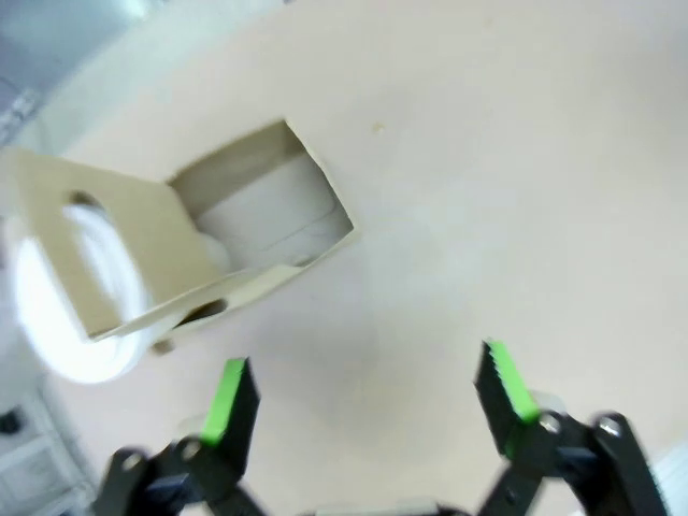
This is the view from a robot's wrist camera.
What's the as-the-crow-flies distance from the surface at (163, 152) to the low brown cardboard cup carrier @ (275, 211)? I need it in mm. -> 132 millimetres
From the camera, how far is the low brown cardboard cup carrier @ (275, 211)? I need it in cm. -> 33.1 centimetres
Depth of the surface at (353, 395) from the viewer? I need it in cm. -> 32.9 centimetres
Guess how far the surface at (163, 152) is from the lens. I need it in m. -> 0.341 metres
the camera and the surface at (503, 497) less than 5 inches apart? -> yes
